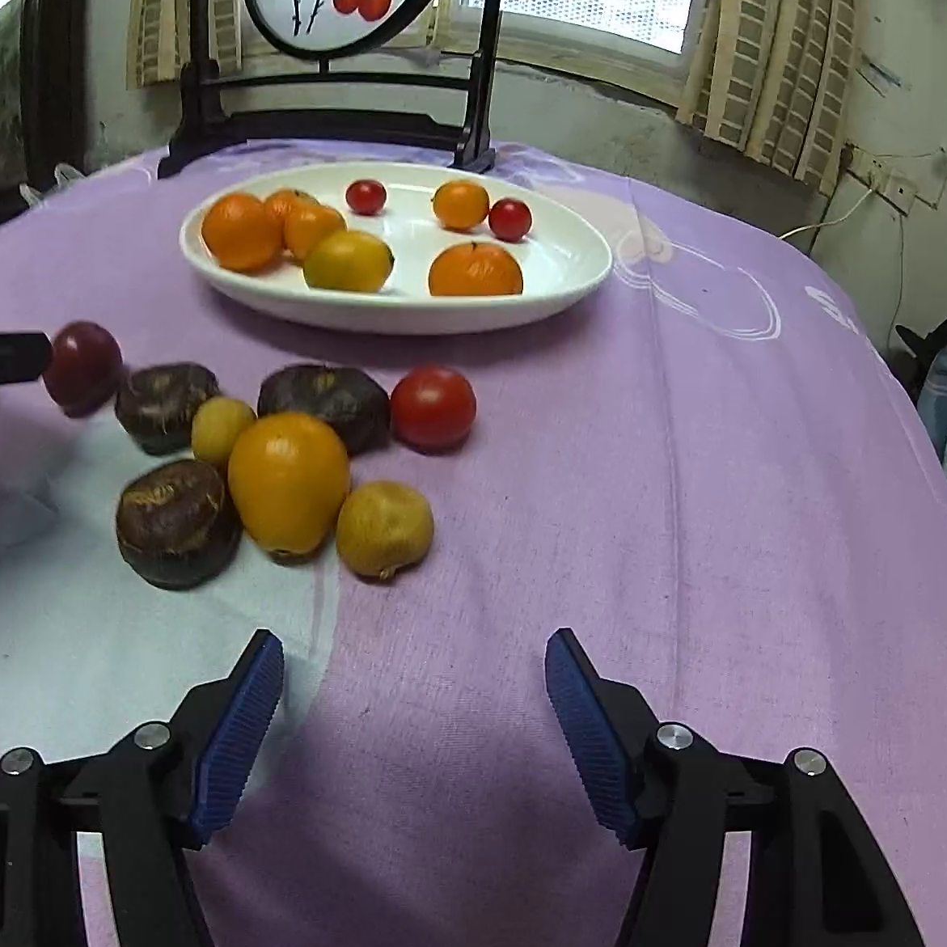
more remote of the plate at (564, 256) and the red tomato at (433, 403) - the plate
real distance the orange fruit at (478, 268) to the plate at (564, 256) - 5 inches
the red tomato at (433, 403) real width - 1 inch
